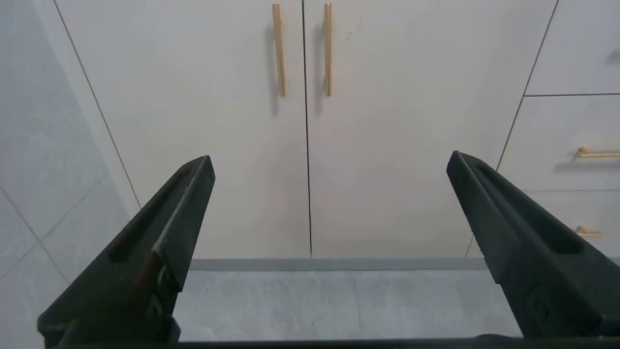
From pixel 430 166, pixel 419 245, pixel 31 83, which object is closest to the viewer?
pixel 31 83

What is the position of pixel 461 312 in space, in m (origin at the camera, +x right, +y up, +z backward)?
(0.413, -0.362, -0.842)

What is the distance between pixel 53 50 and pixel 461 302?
3.578 ft

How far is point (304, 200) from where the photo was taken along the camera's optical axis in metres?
0.74

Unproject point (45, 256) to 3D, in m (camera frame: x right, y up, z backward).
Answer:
(-0.458, -0.135, -0.538)

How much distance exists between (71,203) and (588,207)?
113.7cm

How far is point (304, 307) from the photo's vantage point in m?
0.86

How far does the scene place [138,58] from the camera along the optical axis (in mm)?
556

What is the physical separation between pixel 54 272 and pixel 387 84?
2.273ft

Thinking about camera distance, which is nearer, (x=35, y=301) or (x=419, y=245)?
(x=35, y=301)

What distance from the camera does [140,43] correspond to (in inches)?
21.27

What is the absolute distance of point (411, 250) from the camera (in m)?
0.83

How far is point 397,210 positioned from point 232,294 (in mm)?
519

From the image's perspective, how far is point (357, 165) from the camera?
26.67 inches

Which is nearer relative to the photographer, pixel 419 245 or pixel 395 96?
pixel 395 96

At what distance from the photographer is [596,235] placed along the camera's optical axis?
79.3 centimetres

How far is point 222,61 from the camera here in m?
0.56

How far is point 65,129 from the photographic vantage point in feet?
1.90

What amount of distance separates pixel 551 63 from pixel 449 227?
0.41 meters

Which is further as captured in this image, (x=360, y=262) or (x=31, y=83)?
(x=360, y=262)

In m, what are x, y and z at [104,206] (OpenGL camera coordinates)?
(-0.451, -0.060, -0.686)

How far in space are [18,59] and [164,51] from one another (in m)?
0.21

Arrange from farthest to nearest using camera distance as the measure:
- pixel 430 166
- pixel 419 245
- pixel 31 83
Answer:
pixel 419 245
pixel 430 166
pixel 31 83
